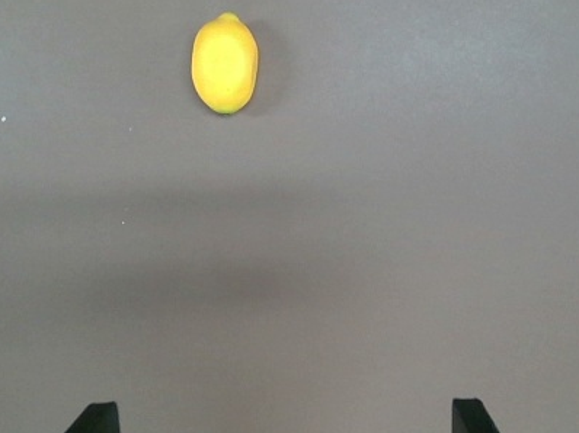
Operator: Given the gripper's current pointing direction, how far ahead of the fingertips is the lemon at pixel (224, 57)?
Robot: 35.2 centimeters
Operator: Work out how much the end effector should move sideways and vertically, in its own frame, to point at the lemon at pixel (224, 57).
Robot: left: 7.3 centimeters and up: 15.1 centimeters
